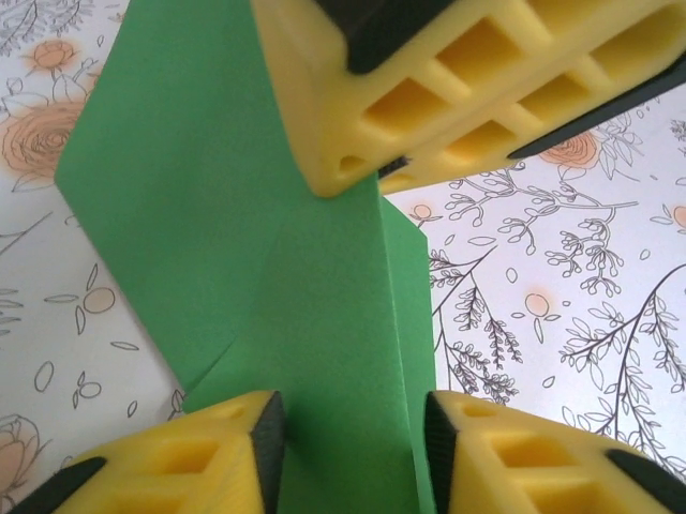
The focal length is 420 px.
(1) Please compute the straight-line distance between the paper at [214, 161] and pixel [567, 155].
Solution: 16.4 cm.
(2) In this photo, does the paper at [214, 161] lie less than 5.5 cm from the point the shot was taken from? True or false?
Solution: False.
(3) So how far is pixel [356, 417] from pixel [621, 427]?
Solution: 9.6 cm.
